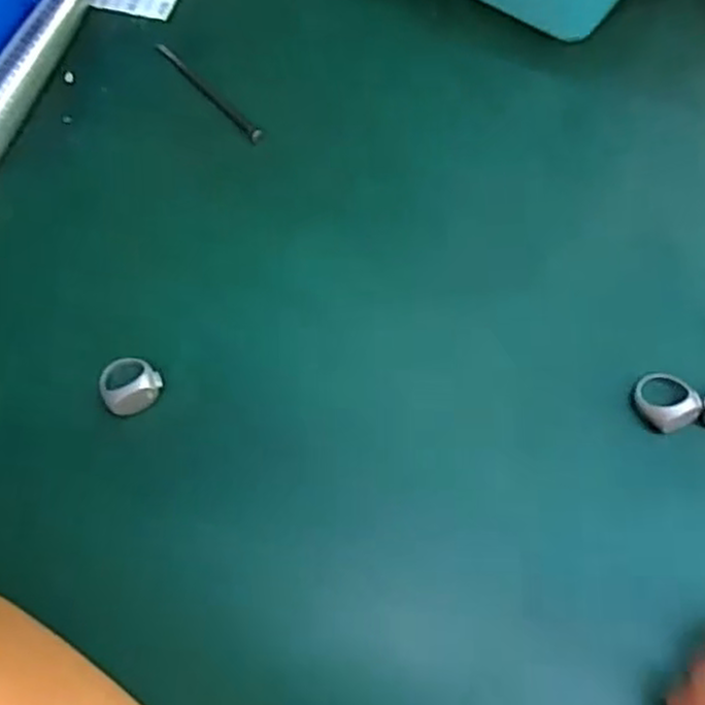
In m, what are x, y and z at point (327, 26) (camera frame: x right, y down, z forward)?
(-0.012, -0.158, 0.365)

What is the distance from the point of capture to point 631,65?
1.143 feet

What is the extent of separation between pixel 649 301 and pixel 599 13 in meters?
0.14

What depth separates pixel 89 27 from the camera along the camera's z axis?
0.36m

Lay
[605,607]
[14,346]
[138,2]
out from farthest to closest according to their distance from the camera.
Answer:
[138,2], [14,346], [605,607]

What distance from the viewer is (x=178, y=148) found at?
33.3 centimetres

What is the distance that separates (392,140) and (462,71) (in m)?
0.05

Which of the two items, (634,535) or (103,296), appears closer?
(634,535)

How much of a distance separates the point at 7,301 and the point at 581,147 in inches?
9.88

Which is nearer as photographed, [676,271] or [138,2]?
[676,271]

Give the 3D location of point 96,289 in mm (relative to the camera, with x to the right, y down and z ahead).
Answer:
(-104, -26, 307)

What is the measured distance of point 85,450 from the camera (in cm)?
27.8

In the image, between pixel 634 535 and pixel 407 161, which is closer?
pixel 634 535

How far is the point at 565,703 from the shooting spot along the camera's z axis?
0.817 ft

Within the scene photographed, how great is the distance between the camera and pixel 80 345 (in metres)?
0.29

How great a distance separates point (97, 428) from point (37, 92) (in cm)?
16.4

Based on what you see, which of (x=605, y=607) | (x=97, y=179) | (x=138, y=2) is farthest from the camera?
(x=138, y=2)

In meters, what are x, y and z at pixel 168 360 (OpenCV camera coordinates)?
(-0.071, 0.003, 0.291)

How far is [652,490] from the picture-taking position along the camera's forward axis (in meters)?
0.28

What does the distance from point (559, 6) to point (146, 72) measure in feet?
0.62

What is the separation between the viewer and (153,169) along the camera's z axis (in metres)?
0.33

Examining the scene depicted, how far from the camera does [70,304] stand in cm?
30.4

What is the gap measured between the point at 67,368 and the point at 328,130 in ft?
0.50
